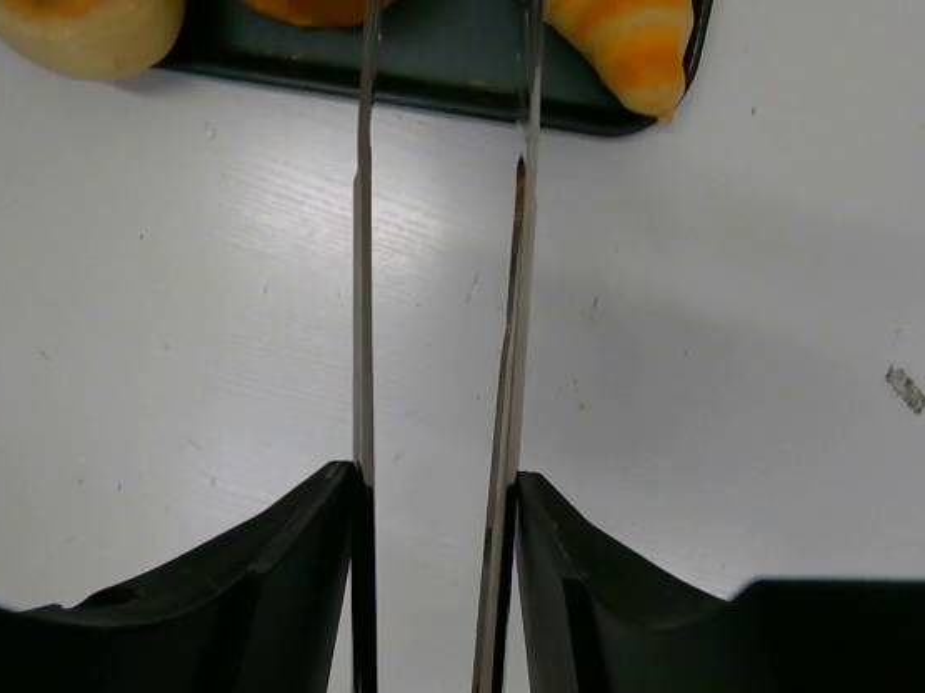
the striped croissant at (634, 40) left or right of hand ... right
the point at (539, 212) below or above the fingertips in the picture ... above
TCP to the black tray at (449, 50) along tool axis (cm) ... 24.7
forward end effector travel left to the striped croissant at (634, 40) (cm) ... 20.5
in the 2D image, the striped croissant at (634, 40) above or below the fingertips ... above
